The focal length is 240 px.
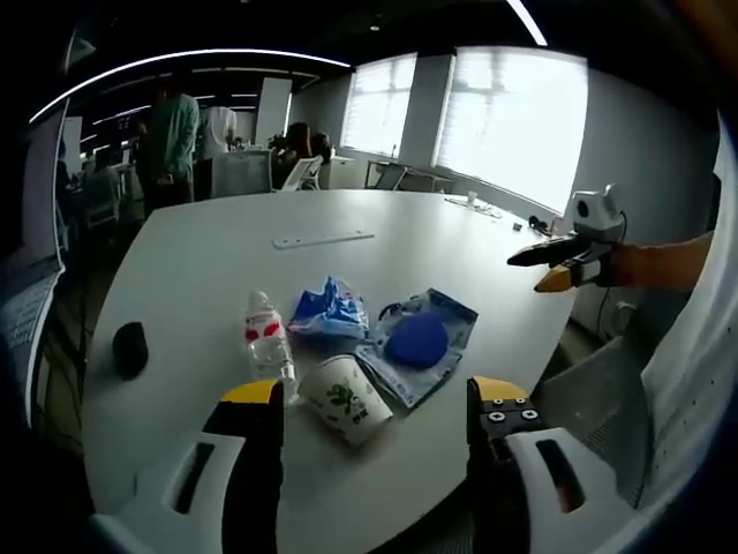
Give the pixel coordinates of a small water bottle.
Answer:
(265, 334)

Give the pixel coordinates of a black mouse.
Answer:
(129, 347)

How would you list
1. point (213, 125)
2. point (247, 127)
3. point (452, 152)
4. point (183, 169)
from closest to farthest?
point (183, 169)
point (213, 125)
point (452, 152)
point (247, 127)

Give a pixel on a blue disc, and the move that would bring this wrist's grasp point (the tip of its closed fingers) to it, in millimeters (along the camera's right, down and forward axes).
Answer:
[416,341], offset (61, 42, 212)

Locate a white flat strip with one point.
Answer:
(323, 239)

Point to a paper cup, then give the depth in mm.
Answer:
[346, 397], 205 mm

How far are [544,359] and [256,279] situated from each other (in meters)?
0.571

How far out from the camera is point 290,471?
0.552ft

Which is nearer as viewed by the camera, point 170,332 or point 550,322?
point 170,332

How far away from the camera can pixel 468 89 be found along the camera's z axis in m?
2.143

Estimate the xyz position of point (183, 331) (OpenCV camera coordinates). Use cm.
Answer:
(-29.2, 8.5, 27.9)

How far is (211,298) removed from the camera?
359 millimetres

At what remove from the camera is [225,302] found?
0.357 metres

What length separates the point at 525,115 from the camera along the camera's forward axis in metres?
1.768

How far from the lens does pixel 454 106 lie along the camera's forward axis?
2373 millimetres

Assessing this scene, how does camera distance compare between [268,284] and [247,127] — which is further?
[247,127]

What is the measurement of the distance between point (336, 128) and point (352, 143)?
635 millimetres

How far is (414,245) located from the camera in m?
0.711

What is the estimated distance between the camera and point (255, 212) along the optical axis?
0.767 metres

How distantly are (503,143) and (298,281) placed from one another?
2.667 meters

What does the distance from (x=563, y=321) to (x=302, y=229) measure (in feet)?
2.514

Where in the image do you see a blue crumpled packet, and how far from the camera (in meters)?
(330, 311), 0.308 meters

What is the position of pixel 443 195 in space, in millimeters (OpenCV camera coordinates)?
(508, -601, 1710)
